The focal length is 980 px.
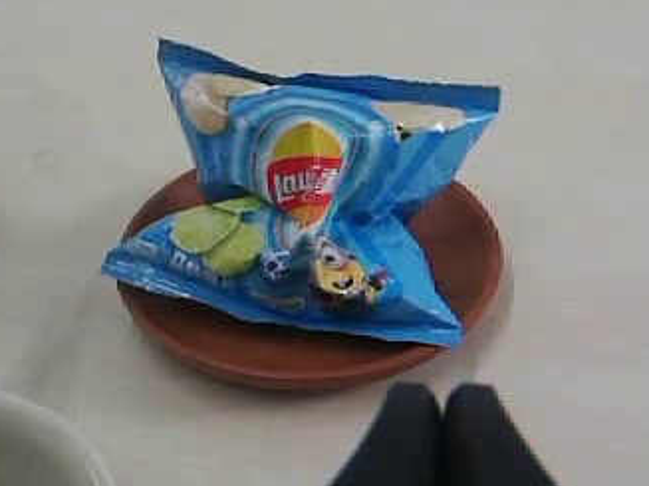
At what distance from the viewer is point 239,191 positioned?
360mm

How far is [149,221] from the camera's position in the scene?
40.6 cm

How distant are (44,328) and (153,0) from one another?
0.936 feet

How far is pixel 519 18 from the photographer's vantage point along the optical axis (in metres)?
0.578

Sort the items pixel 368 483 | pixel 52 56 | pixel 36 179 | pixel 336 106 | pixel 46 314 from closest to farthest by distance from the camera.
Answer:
pixel 368 483 < pixel 336 106 < pixel 46 314 < pixel 36 179 < pixel 52 56

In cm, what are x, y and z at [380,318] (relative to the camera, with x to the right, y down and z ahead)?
(1.9, 2.6, 33.8)

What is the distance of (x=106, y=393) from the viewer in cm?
35.2

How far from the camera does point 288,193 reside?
13.41 inches

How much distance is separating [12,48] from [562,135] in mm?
304

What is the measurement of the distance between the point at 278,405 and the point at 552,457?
3.74 inches

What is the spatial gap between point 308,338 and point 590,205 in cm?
15.6

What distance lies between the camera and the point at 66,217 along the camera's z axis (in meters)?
0.435

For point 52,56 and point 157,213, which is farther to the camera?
point 52,56

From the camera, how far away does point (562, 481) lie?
315 millimetres

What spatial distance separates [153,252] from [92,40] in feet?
0.810

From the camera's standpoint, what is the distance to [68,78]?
529 millimetres

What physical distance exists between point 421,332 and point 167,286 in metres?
0.092

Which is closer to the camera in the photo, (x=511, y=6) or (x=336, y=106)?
(x=336, y=106)

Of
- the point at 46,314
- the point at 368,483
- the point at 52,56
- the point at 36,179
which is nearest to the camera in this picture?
the point at 368,483

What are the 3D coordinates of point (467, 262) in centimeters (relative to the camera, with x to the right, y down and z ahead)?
(5.6, 0.8, 37.9)

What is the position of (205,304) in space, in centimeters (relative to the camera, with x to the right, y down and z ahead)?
(-4.3, 2.2, 36.2)

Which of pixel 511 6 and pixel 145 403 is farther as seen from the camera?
pixel 511 6

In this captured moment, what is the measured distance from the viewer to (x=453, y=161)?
361 mm
